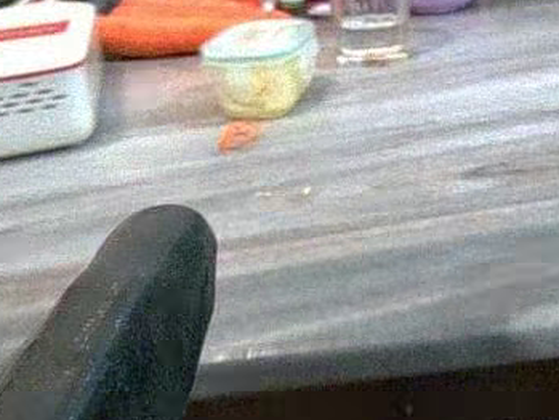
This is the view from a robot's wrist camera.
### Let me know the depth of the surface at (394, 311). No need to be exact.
24 cm

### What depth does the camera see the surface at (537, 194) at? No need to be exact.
30 cm

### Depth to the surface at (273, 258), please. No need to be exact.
29 cm

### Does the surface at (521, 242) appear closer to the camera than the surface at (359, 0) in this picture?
yep

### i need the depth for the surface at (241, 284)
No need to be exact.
27 cm

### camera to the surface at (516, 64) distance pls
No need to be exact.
48 cm

